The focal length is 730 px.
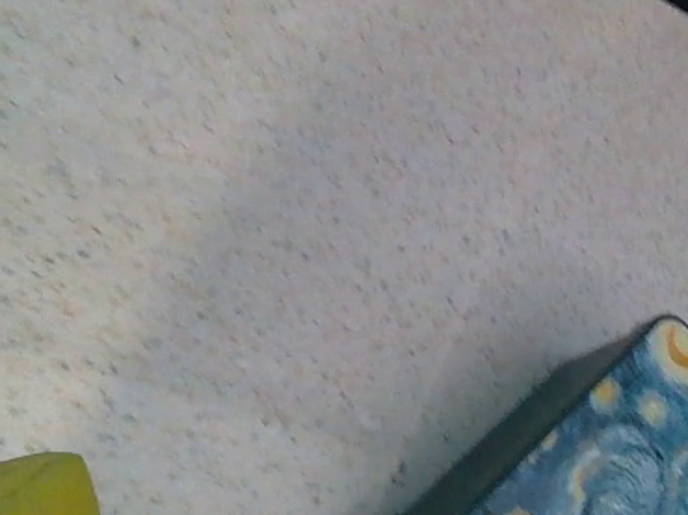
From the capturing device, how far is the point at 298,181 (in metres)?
0.360

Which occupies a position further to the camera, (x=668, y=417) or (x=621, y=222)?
(x=621, y=222)

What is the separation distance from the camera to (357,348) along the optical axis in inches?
13.29

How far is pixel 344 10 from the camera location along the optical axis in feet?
1.357

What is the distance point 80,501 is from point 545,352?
1.019ft

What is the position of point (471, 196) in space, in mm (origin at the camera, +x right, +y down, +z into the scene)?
(71, -34, 396)

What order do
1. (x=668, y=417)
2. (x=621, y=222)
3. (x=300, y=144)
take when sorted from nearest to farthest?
(x=668, y=417)
(x=300, y=144)
(x=621, y=222)

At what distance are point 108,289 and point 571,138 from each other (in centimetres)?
28.8

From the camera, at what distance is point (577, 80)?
0.466 meters

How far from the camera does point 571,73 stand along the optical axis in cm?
46.7

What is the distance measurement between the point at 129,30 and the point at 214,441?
198 millimetres

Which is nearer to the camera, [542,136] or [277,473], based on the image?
[277,473]

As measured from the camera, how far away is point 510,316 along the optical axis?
1.230ft

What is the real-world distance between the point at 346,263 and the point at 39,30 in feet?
0.571

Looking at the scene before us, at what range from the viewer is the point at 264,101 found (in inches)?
14.59

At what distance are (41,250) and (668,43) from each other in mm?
457

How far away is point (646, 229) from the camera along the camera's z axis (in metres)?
0.437

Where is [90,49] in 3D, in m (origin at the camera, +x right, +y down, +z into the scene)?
(-0.116, -0.096, 0.347)

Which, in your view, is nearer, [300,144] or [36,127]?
[36,127]

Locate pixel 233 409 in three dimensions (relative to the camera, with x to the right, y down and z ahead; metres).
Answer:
(-0.044, 0.062, 0.308)

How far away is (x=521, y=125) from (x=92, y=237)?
0.252 meters

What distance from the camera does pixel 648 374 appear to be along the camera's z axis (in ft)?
0.969

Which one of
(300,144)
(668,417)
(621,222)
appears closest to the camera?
(668,417)
